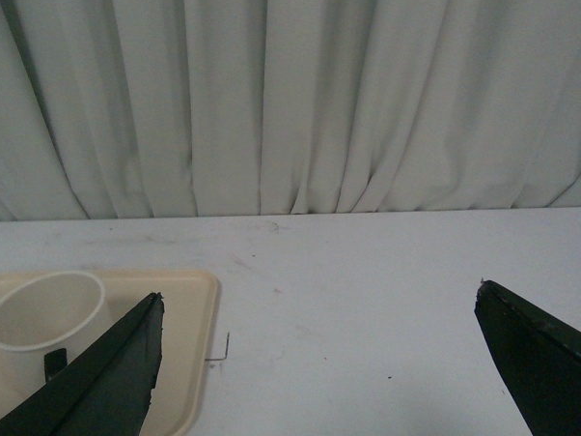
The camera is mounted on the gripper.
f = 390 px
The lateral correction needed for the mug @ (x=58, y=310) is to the left.
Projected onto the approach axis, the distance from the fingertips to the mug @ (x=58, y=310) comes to 0.208 m.
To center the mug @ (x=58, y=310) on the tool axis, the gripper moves 0.227 m to the left and 0.215 m down.
